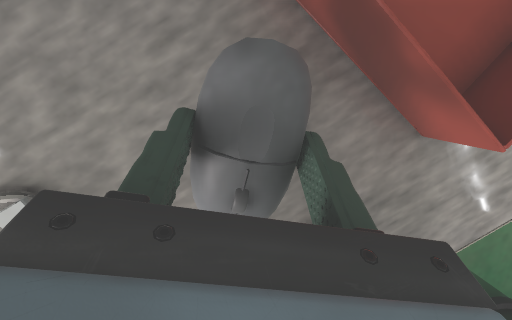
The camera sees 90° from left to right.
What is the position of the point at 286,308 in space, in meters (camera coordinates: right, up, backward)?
(0.006, -0.028, -0.049)

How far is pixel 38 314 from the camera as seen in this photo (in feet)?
0.131

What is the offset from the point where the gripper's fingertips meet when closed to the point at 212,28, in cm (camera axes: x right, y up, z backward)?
(-2.7, 8.1, -3.7)

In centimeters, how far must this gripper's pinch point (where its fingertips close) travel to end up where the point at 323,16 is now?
10.5

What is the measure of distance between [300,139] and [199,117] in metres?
0.053

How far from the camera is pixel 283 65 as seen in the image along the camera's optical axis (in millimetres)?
117

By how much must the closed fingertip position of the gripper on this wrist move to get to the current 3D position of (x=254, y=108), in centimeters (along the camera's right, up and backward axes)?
(0.4, 0.9, 3.5)

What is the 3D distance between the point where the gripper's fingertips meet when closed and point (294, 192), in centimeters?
9.5

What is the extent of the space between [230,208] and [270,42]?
87 millimetres

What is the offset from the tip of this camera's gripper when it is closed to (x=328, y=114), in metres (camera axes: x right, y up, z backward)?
(0.065, 0.023, -0.063)

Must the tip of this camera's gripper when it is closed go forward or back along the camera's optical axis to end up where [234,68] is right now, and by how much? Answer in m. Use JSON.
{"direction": "back", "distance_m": 0.036}

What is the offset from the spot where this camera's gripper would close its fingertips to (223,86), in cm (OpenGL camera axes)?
(-1.0, 1.9, 3.4)

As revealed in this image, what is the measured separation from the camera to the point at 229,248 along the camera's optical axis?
5.8 centimetres

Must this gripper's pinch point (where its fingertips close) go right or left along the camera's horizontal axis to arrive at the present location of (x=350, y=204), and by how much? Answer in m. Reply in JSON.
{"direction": "right", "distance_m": 0.042}

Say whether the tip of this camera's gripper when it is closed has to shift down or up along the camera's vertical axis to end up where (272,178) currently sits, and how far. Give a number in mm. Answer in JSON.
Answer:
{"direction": "down", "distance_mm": 24}

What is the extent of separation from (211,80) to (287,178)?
6.4 centimetres

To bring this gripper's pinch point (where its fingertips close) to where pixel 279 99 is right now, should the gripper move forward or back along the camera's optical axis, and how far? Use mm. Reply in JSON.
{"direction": "back", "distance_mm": 34}

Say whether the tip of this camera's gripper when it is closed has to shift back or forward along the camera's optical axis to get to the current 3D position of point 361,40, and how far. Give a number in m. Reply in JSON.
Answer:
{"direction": "forward", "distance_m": 0.020}

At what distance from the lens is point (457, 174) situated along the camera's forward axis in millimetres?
244

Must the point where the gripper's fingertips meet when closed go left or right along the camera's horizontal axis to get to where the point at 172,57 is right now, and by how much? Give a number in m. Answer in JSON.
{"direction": "left", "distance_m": 0.057}
